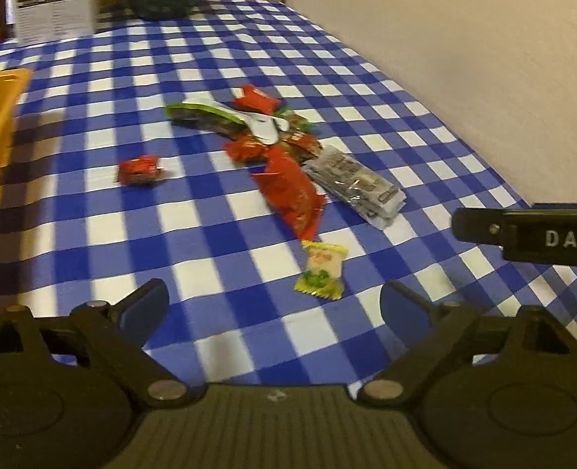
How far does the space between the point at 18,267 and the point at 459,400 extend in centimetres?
26.0

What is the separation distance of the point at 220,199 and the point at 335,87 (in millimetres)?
258

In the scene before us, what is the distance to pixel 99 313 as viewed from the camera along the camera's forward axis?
87 millimetres

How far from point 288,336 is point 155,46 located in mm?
437

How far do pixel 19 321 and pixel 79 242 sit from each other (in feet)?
0.572

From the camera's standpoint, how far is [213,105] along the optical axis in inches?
12.85

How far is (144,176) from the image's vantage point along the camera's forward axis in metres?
0.268

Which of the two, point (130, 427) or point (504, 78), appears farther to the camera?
point (504, 78)

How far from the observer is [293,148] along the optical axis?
309 mm

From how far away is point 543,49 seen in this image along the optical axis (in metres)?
0.291

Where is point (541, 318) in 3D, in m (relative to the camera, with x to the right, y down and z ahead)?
(0.066, 0.024, 0.079)

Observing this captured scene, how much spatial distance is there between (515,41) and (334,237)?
31.0cm

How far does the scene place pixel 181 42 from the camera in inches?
18.46

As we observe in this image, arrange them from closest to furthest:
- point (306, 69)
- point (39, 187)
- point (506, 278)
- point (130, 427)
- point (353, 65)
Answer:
point (130, 427)
point (39, 187)
point (506, 278)
point (306, 69)
point (353, 65)

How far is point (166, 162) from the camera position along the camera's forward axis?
0.985 feet

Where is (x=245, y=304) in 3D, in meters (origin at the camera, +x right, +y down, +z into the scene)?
(-0.027, 0.044, 0.230)

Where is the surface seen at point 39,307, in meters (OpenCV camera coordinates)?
(-0.155, 0.050, 0.192)

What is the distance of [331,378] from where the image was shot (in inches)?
8.15

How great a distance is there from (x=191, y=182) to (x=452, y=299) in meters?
0.226

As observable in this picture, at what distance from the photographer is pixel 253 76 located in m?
0.432

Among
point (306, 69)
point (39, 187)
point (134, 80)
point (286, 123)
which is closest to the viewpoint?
point (39, 187)

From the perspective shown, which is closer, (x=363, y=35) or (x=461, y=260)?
(x=461, y=260)
